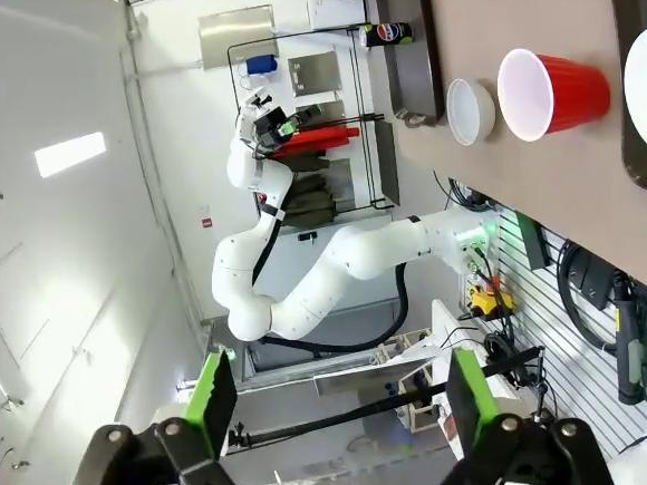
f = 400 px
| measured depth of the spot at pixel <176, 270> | 390 centimeters. |
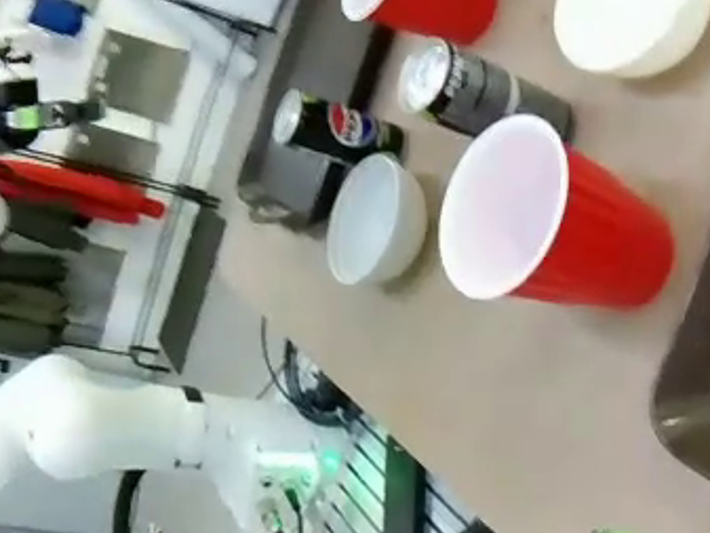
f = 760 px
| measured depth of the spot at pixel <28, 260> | 343 centimeters. |
